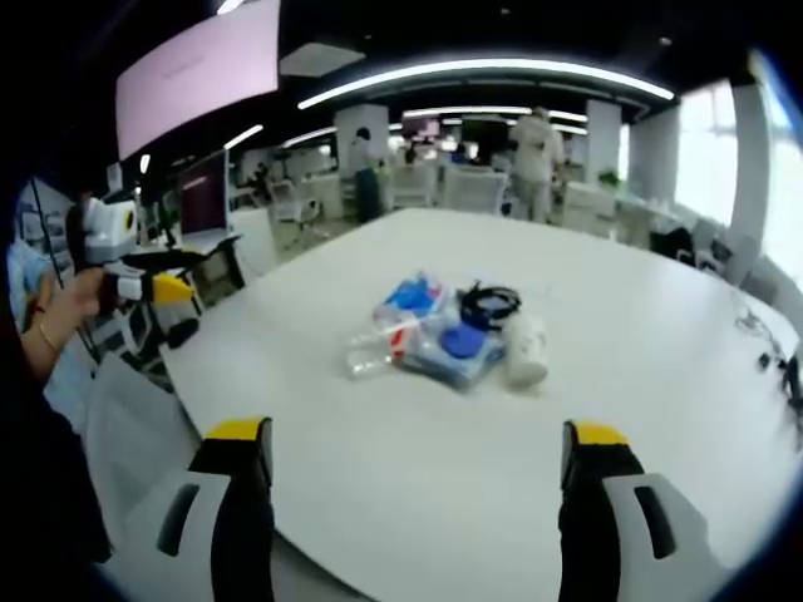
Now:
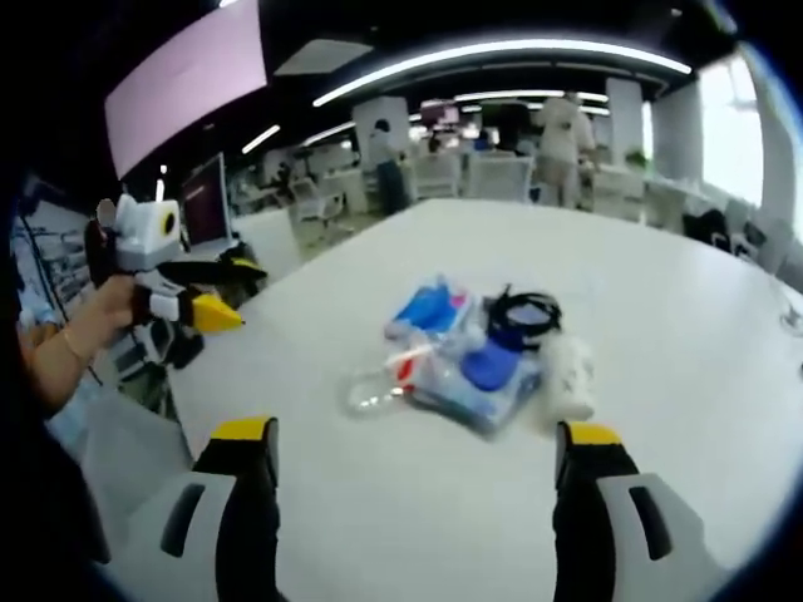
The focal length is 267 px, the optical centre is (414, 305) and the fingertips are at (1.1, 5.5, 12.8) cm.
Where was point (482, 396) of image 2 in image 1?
[457, 363]
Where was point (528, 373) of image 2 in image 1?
[494, 347]
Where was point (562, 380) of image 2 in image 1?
[520, 346]
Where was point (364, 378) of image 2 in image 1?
[357, 348]
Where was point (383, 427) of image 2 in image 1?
[374, 386]
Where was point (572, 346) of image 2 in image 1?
[529, 322]
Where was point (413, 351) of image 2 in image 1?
[403, 324]
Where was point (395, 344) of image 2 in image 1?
[386, 320]
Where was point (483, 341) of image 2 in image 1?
[458, 321]
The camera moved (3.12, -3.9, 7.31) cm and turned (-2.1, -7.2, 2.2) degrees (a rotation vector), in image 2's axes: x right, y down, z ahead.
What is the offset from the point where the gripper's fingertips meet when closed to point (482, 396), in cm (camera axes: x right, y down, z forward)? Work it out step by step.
Same point in image 1: (457, 363)
Lens distortion: too large to triangulate
Estimated depth ≈ 27.3 cm
Right of the camera ≈ 7.5 cm
Down from the camera ≈ 10.0 cm
Offset = (right, down, depth) - fingertips = (7.5, 10.0, 27.3) - (1.1, 5.5, 12.8) = (6.4, 4.5, 14.5) cm
Is that point where the fingertips would close? no
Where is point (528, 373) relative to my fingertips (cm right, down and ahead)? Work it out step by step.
Same point in image 1: (494, 347)
Lens distortion: too large to triangulate
Estimated depth ≈ 29.2 cm
Right of the camera ≈ 13.8 cm
Down from the camera ≈ 8.1 cm
Offset = (right, down, depth) - fingertips = (13.8, 8.1, 29.2) - (1.1, 5.5, 12.8) = (12.7, 2.6, 16.4) cm
Is that point where the fingertips would close? no
